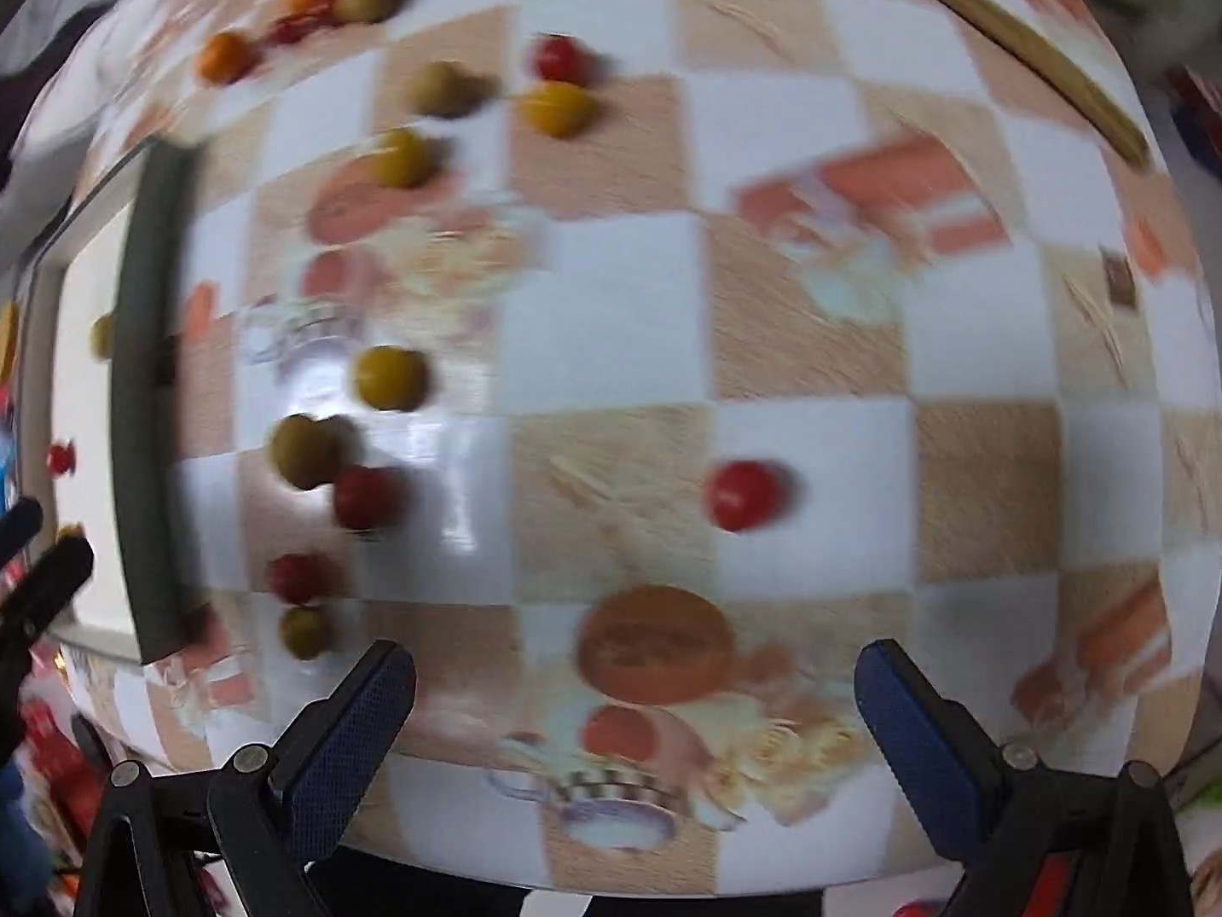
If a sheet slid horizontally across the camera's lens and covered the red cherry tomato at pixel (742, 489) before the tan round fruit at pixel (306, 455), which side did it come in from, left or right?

Right

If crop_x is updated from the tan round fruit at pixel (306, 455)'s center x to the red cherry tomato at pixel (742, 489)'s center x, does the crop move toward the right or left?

Right

